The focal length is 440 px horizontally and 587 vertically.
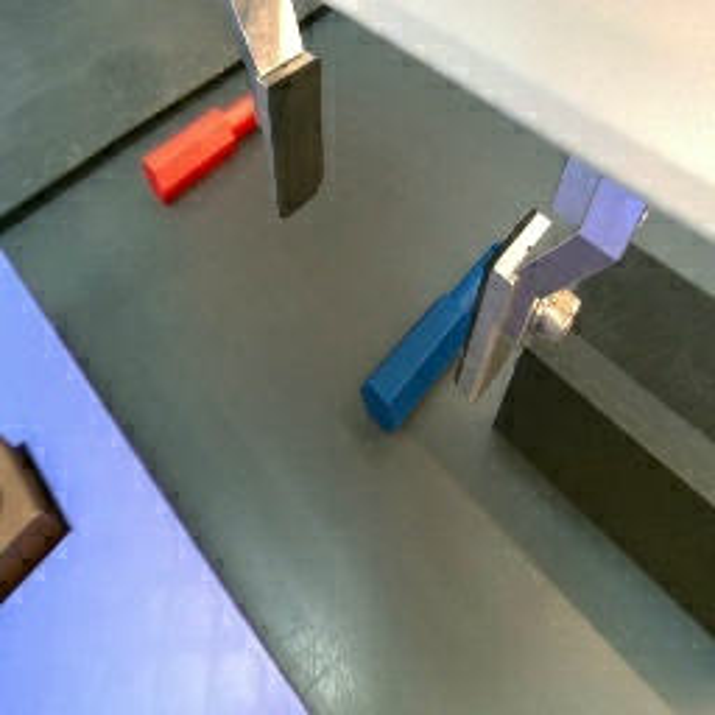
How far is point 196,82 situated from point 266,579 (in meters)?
0.271

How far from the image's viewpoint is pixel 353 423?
206 millimetres

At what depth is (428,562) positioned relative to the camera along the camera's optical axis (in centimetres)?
17.8

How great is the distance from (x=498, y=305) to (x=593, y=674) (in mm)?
122

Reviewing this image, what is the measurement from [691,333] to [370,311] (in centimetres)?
14.7

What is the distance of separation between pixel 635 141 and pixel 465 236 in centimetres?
20.3

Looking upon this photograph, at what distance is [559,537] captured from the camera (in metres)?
0.181

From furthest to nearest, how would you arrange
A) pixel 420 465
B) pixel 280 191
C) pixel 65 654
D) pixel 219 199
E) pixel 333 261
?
pixel 219 199 → pixel 333 261 → pixel 420 465 → pixel 280 191 → pixel 65 654

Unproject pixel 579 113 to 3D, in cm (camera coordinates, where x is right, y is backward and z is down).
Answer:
(3.4, -6.3, -2.7)

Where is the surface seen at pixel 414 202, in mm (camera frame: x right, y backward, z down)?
(41, -271, -73)

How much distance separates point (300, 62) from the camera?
125 millimetres

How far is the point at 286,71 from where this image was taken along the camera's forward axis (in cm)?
12.4

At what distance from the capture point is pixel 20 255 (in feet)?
0.841

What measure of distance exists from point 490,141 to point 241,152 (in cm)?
16.8

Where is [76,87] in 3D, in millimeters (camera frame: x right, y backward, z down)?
(-174, -276, -131)

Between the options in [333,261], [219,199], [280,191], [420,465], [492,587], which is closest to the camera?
[280,191]

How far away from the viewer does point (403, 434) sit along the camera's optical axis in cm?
20.3

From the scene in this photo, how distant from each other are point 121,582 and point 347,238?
0.590ft

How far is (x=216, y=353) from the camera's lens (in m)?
0.224

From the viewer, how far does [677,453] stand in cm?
18.9

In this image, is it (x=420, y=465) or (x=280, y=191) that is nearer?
(x=280, y=191)

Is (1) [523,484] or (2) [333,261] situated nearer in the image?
(1) [523,484]

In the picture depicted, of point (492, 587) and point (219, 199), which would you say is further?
point (219, 199)
